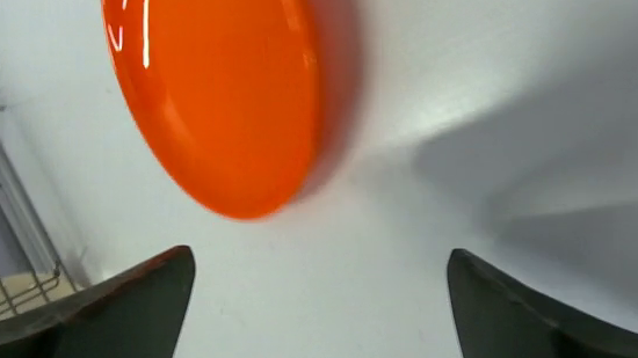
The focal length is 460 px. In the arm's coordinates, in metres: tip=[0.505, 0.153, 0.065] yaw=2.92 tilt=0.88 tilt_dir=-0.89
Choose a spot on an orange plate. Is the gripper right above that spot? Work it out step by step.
Orange plate: pixel (208, 21)
Where the gripper would land: (398, 221)
Offset right in the image ≈ -0.102 m
Offset up in the image ≈ 0.074 m
Image right, in the arm's axes = (cos(yaw), sin(yaw)) = (cos(2.92), sin(2.92)) = (-0.976, 0.220)
Image up, in the arm's axes = (-sin(yaw), cos(yaw)) = (-0.220, -0.976)
Move = offset right × image right + offset up × image up = -0.102 × (-0.976, 0.220) + 0.074 × (-0.220, -0.976) = (0.083, -0.095) m
New position = tip + move = (0.505, 0.153) + (0.083, -0.095) = (0.588, 0.058) m
Length of the move = √(0.083² + (-0.095)²) = 0.126 m
Lined up (within 0.02 m)? 0.126 ≥ 0.02, so no
